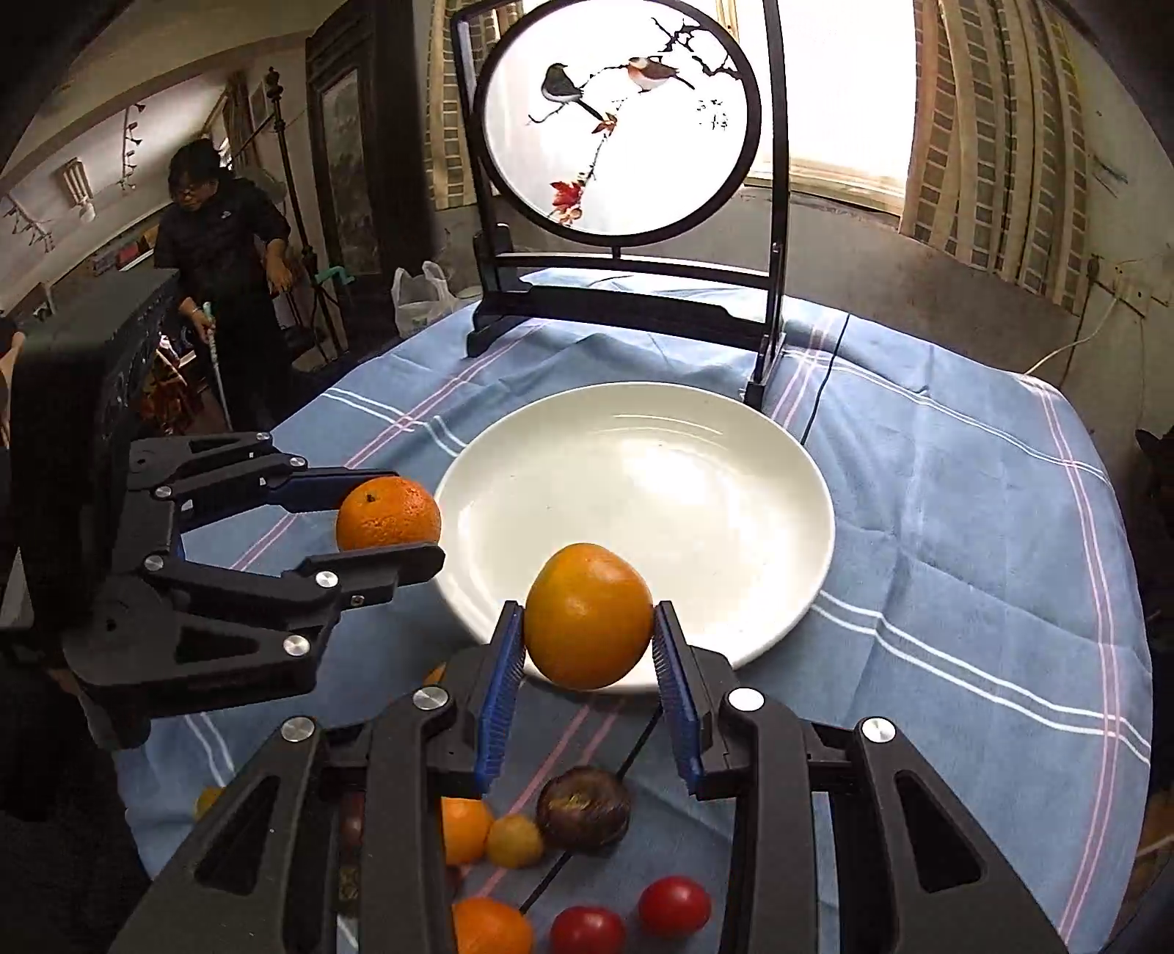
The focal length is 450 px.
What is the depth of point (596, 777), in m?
0.17
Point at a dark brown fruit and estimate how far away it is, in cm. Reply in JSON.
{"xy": [582, 807], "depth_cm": 15.9}
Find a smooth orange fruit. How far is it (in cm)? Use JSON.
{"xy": [587, 613], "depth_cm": 10.4}
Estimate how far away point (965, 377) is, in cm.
40.4
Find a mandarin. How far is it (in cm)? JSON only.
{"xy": [386, 511], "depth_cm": 15.6}
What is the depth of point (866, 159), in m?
0.64
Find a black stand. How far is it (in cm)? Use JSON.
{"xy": [624, 118], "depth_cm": 31.4}
